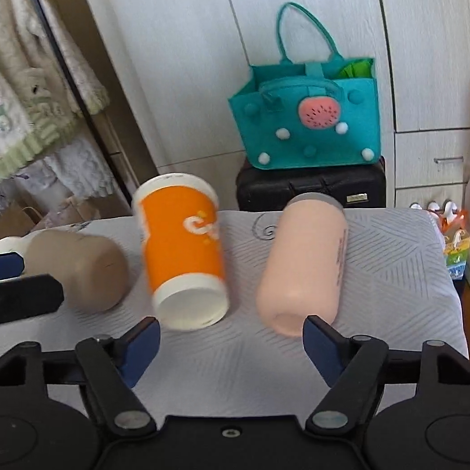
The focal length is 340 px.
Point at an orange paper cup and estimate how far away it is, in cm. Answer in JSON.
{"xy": [183, 249], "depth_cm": 26.9}
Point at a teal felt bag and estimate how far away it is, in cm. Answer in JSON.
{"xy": [307, 114], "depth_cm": 58.5}
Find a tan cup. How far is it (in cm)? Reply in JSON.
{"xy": [82, 267], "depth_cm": 28.8}
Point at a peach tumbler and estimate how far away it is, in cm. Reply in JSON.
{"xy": [305, 258], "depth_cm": 23.5}
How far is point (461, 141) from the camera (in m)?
0.77
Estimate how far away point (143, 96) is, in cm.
84.0
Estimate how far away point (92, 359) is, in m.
0.08
